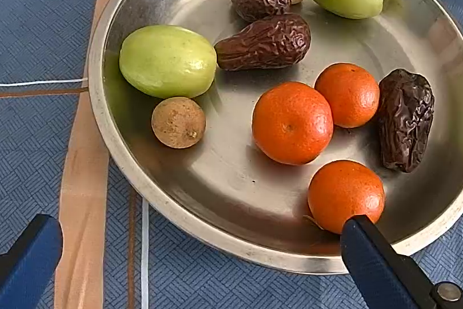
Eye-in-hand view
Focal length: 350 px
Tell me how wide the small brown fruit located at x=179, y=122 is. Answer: around 2.5 centimetres
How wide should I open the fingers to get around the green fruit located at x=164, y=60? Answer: around 4.9 centimetres
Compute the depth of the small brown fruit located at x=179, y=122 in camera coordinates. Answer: around 16.2 centimetres
